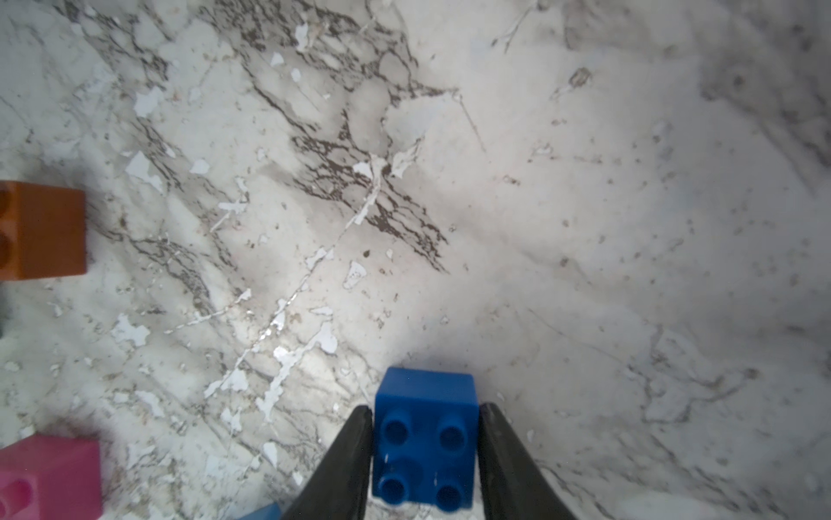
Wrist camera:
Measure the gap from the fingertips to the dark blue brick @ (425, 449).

1.1 cm

